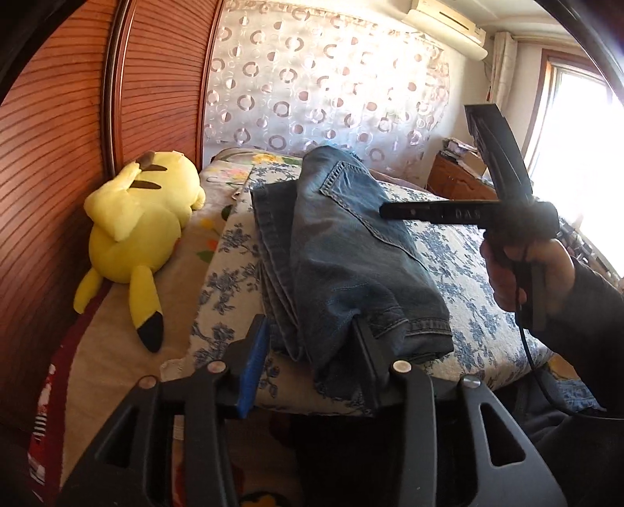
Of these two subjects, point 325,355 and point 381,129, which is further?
point 381,129

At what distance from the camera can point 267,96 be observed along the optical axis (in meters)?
1.678

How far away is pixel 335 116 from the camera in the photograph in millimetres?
1847

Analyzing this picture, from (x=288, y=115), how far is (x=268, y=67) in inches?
19.43

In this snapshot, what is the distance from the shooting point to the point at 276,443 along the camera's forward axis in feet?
0.967

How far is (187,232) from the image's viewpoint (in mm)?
585

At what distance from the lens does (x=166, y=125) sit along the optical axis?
2.273 feet

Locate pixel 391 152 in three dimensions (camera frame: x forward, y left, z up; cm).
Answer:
(203.3, -77.1, 101.5)

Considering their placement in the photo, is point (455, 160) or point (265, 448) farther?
point (455, 160)

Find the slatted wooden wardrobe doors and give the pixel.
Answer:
(58, 156)

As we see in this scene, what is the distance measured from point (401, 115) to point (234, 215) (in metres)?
2.175

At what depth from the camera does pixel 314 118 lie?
1.846 m

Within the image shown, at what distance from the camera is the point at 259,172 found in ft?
1.428

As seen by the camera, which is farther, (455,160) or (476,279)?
(455,160)

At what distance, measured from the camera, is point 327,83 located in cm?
163.9

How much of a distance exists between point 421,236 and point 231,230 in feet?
0.942

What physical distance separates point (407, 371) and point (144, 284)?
47.6 centimetres

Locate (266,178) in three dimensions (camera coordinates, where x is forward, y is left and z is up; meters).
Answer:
(0.418, 0.080, 0.148)
